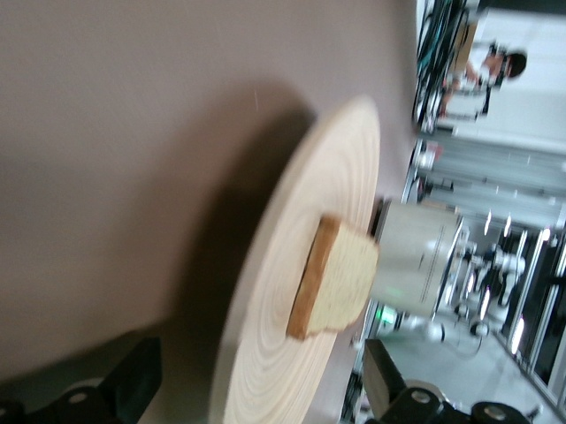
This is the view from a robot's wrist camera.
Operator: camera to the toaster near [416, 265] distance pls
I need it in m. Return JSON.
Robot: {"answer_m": 0.74}
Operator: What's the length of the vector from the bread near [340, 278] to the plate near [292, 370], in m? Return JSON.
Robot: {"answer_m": 0.10}
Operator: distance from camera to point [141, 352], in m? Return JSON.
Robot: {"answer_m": 0.13}
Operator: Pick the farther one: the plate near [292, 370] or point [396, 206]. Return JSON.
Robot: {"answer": "point [396, 206]"}
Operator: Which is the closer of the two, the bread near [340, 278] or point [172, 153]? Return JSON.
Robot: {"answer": "point [172, 153]"}
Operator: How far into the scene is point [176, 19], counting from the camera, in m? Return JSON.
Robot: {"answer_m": 0.13}
